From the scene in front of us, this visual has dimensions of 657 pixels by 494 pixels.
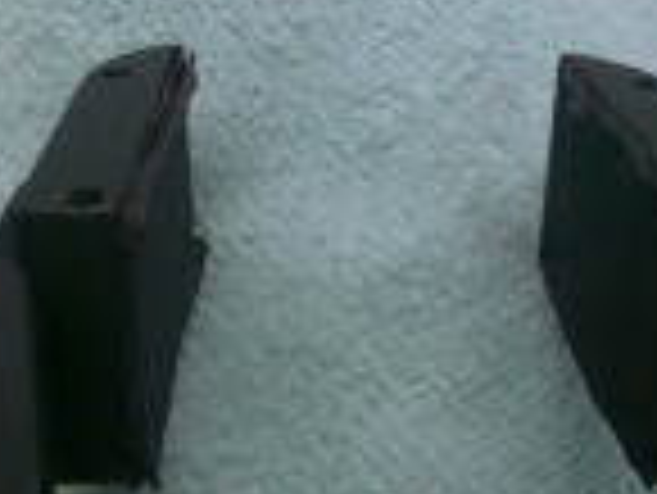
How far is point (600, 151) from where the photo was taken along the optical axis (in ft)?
0.29

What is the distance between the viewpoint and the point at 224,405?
93mm

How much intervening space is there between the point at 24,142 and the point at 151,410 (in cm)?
3.6

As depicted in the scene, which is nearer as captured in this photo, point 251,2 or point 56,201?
point 56,201

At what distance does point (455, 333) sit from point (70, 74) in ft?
0.16

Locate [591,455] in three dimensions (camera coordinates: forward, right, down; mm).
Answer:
(97, 25, 20)

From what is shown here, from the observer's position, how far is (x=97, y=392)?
76mm

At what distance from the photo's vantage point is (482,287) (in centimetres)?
10.2

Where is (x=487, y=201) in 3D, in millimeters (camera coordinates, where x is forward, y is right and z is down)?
(105, 17, -5)

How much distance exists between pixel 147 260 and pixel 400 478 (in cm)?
3.2

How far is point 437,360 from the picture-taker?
0.10 meters

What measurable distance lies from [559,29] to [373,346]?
0.161ft

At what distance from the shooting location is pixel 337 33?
0.365 feet

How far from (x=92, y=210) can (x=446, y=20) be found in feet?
0.19

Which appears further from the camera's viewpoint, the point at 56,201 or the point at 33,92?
the point at 33,92

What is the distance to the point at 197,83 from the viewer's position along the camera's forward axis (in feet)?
0.33

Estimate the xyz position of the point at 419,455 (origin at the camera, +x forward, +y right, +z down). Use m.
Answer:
(0.094, 0.008, 0.019)

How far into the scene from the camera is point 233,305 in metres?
0.10

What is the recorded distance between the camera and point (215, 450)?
9.1cm

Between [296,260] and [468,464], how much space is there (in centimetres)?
2.6
